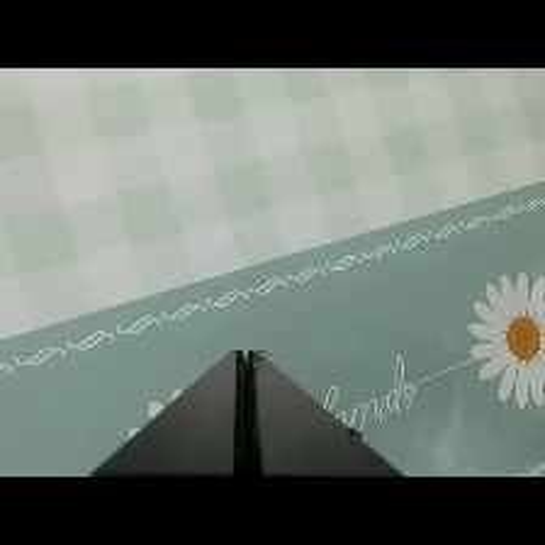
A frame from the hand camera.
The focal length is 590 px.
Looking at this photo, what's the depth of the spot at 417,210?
50.3 centimetres
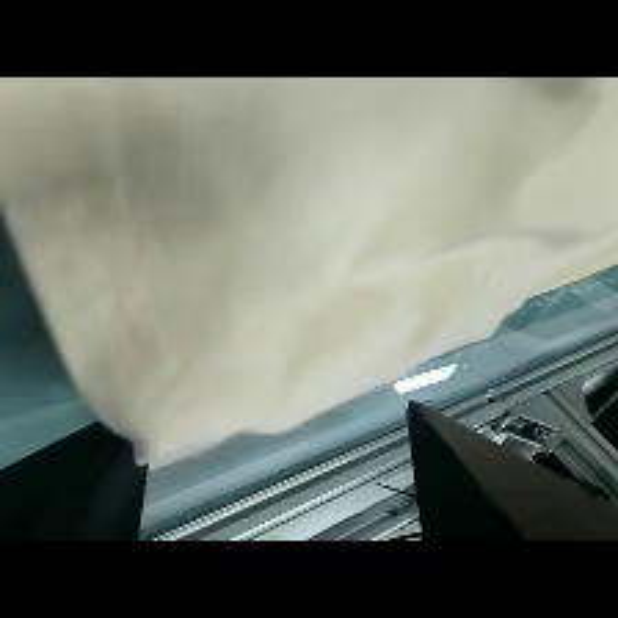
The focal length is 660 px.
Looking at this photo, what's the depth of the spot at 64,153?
11.2 centimetres
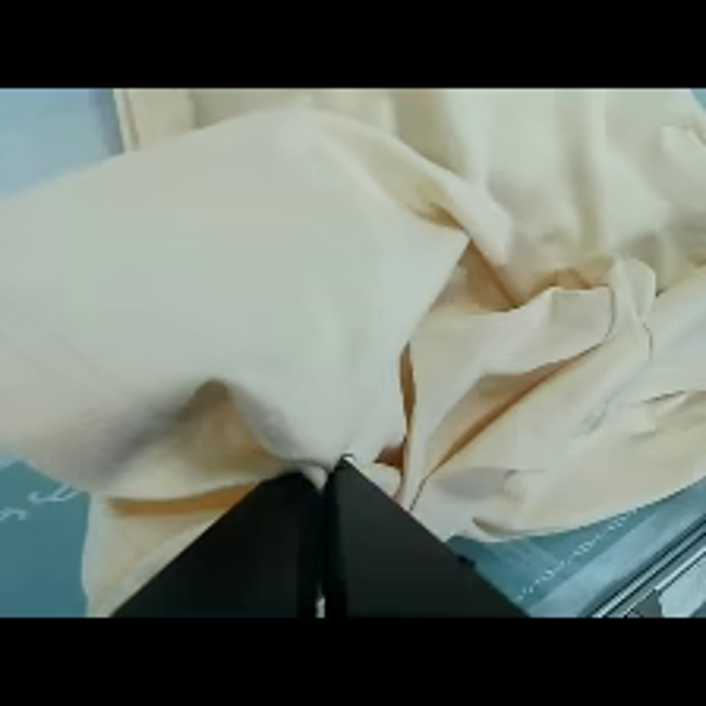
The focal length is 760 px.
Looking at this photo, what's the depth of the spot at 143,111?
23.0 centimetres
